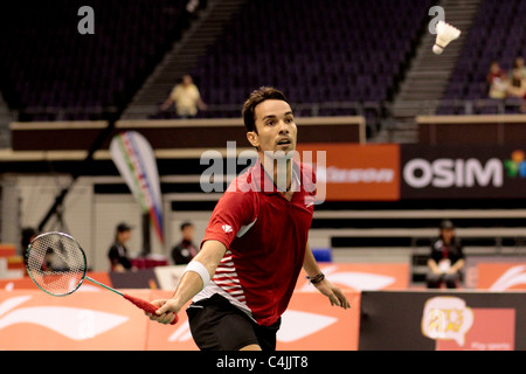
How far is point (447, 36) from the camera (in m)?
5.203
